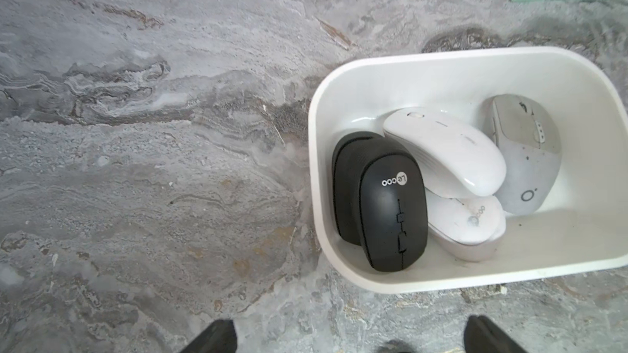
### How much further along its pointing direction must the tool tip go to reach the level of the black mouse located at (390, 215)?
3.6 in from the fingertips.

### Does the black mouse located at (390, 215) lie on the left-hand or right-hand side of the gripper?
right

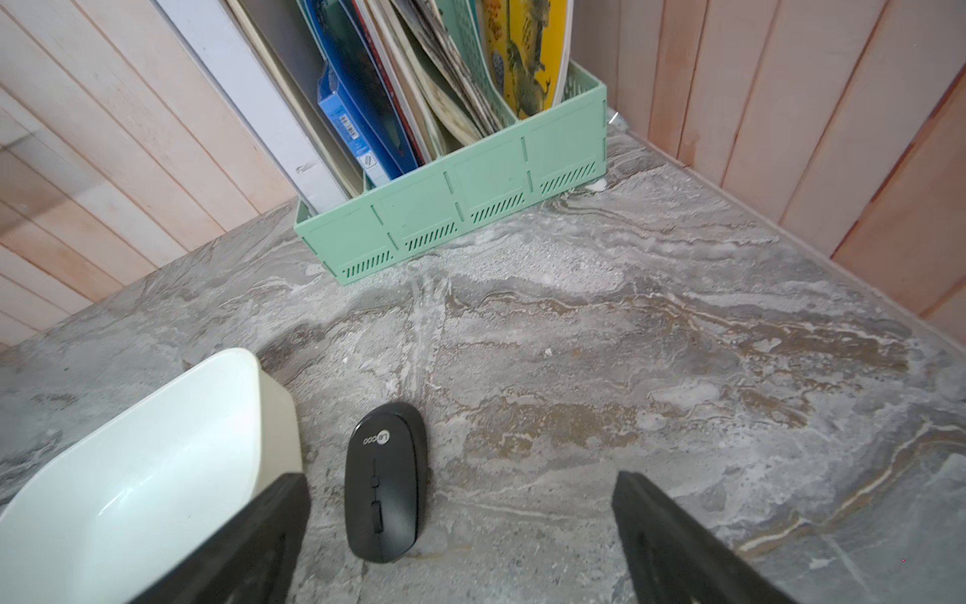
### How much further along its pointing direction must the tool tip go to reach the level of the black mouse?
3.7 in from the fingertips.

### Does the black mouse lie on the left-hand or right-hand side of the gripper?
left

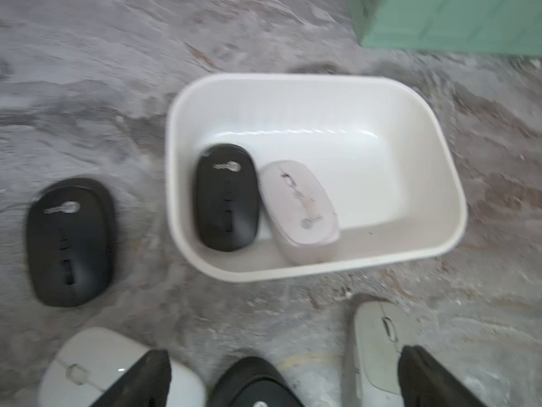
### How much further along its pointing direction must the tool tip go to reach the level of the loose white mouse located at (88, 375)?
2.5 in from the fingertips.

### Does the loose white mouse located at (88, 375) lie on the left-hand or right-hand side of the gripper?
left

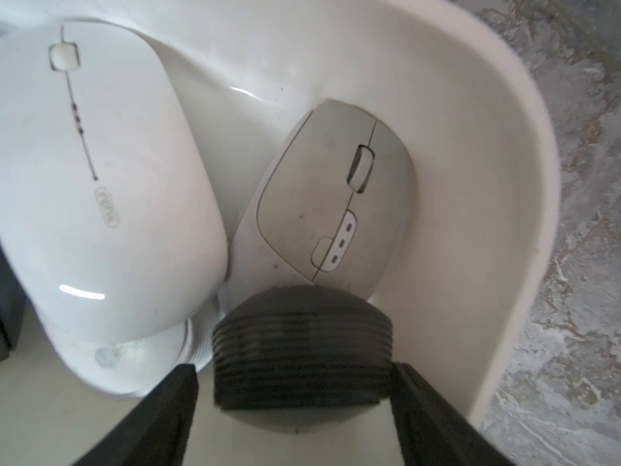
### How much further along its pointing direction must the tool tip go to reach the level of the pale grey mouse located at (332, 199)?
1.0 in from the fingertips.

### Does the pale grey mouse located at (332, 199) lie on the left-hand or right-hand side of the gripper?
right

